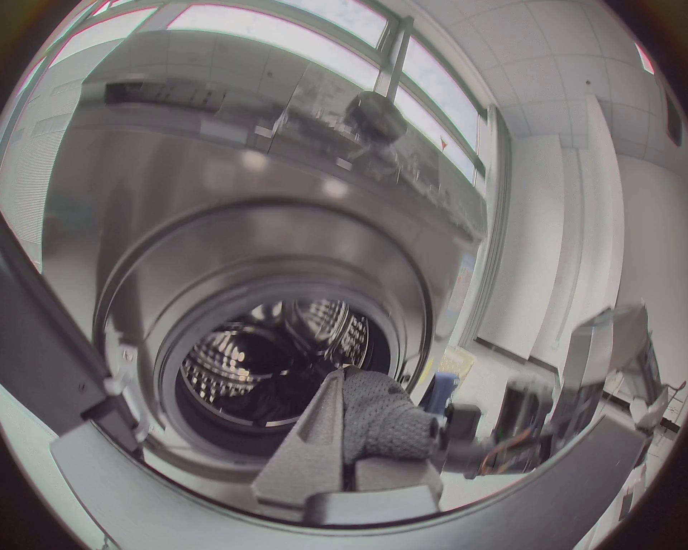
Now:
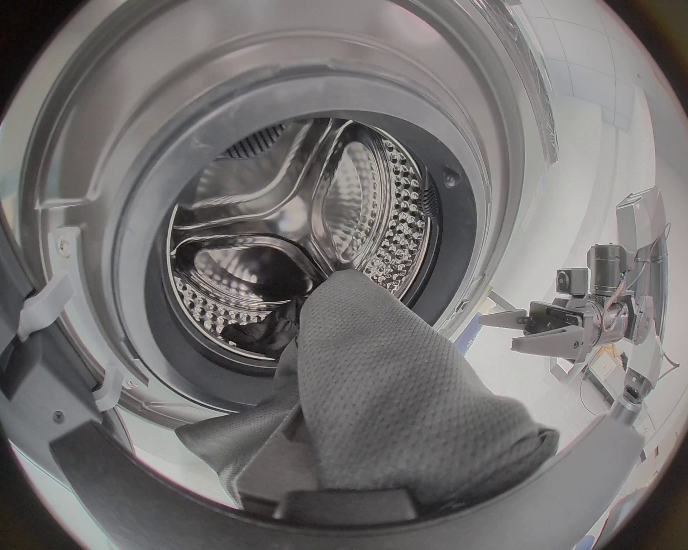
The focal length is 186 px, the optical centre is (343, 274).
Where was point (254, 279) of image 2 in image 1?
[241, 357]
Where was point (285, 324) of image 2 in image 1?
[265, 397]
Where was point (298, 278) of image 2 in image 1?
[280, 355]
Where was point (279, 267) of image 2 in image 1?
[263, 348]
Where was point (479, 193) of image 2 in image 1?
[376, 312]
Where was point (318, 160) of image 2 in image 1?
hidden
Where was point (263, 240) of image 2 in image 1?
[250, 327]
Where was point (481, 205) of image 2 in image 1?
[381, 318]
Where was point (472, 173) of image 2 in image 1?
[361, 305]
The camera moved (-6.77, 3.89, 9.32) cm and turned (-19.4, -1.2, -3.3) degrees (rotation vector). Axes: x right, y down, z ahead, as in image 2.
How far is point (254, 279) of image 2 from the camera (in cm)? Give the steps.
In image 1: (241, 357)
Lens distortion: too large to triangulate
Depth by eye ≈ 40.4 cm
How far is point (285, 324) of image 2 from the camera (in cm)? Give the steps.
In image 1: (265, 397)
Lens distortion: too large to triangulate
Depth by eye ≈ 30.4 cm
